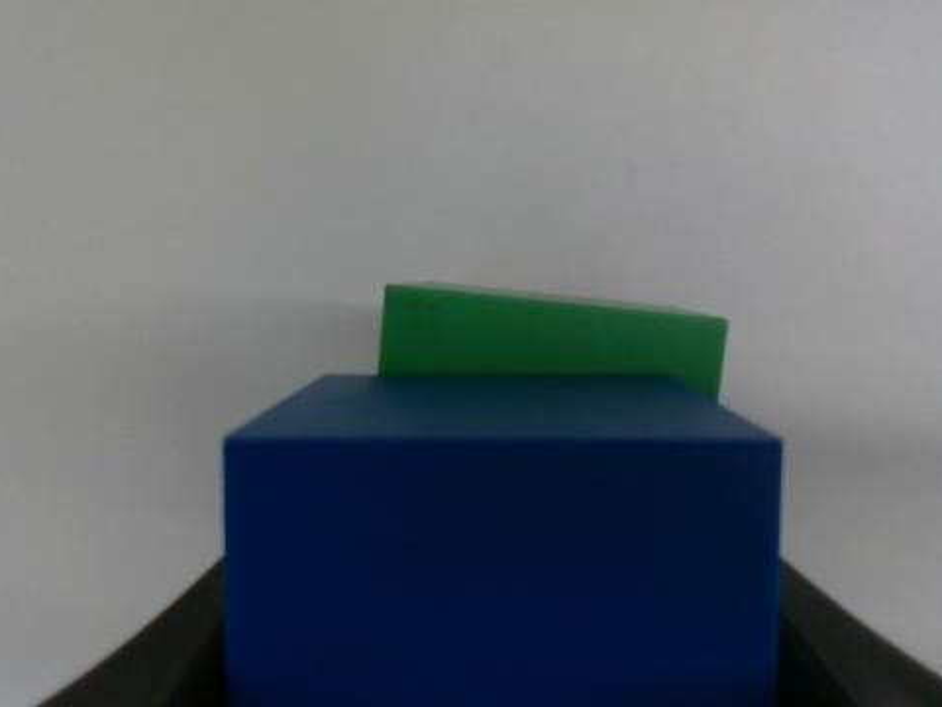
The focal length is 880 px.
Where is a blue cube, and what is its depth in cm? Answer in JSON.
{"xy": [501, 533], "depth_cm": 8.5}
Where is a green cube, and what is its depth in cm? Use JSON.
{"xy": [458, 330], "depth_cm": 14.1}
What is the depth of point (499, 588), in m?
0.085
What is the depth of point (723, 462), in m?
0.086
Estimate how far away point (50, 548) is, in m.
0.231
